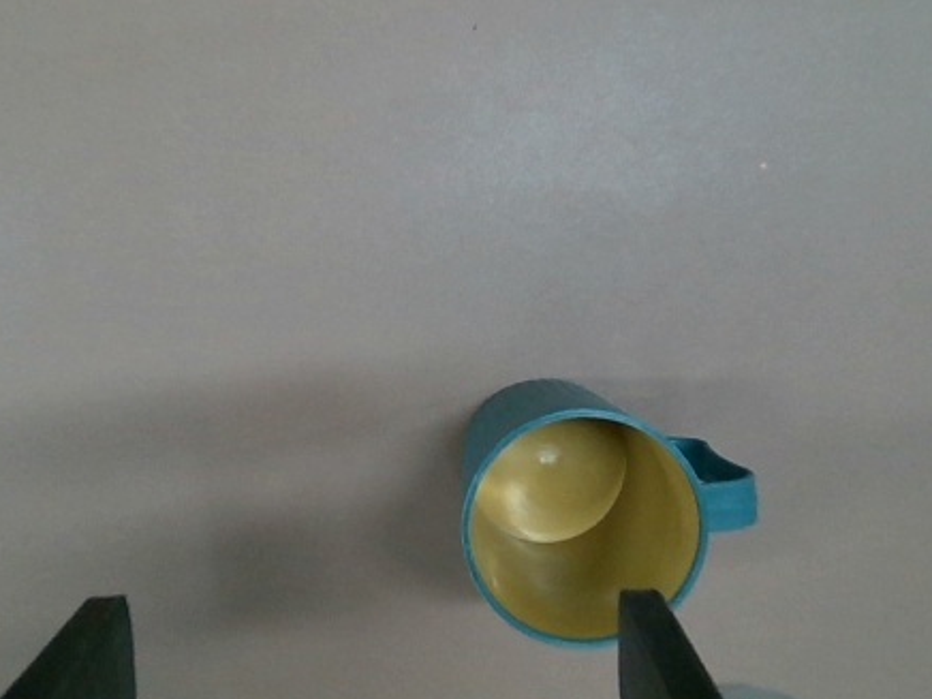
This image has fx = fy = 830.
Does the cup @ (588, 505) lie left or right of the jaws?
From what I can see, right.
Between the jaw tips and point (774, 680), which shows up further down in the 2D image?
Point (774, 680) is further down in the 2D image.
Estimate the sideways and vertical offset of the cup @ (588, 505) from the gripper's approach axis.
It's 0.082 m to the right and 0.050 m down in the gripper's frame.
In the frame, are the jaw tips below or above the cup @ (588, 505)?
The jaw tips appear below the cup @ (588, 505) in the frame.
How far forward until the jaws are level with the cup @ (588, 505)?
About 0.194 m, forward only.
